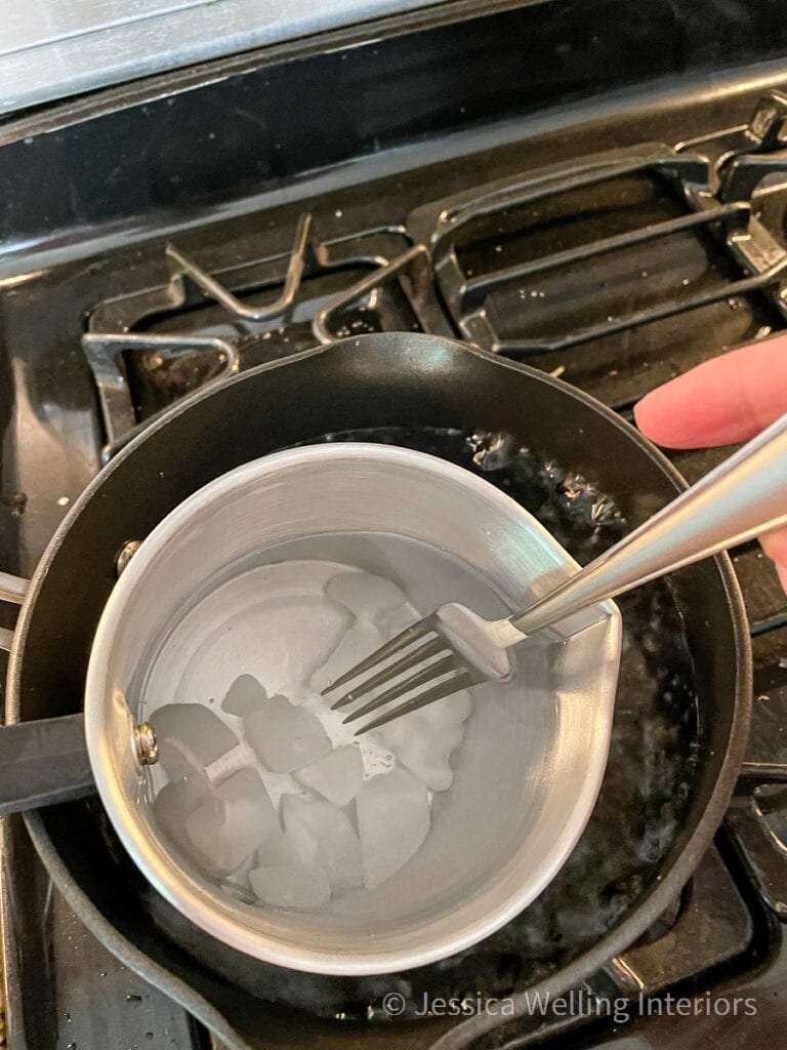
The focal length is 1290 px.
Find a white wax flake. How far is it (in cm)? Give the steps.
Position in the image: (390, 823)
Edges: (373, 888), (402, 770)
Size in the image = √((402 − 373)² + (888 − 770)²) = 122 px
True size ≈ 3.6 cm
Depth = focal length × true size ÷ size in the image = 1290 × 3.6 ÷ 122 = 38.1 cm
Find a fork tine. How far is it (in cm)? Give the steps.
Position in the image: (392, 671)
Edges: (331, 708), (444, 640)
Size in the image = √((444 − 331)² + (708 − 640)²) = 132 px
True size ≈ 3.9 cm
Depth = focal length × true size ÷ size in the image = 1290 × 3.9 ÷ 132 = 38.1 cm
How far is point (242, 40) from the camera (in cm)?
45.0
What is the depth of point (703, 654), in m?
0.392
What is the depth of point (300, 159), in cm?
48.4
